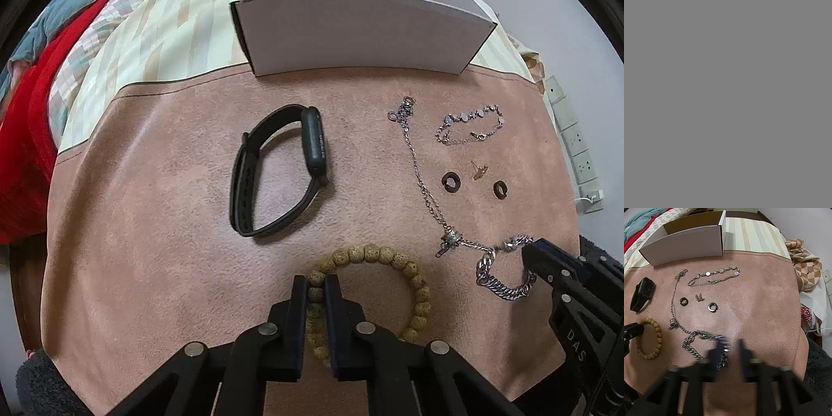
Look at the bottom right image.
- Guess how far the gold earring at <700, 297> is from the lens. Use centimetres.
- Roughly 14.6 cm
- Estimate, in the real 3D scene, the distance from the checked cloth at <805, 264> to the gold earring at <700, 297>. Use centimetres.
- Roughly 70.0 cm
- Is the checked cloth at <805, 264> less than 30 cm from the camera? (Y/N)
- N
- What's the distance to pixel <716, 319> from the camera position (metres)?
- Roughly 0.139 m
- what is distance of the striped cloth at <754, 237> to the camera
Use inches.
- Roughly 7.9 in
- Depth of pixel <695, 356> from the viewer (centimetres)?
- Roughly 12.2 cm
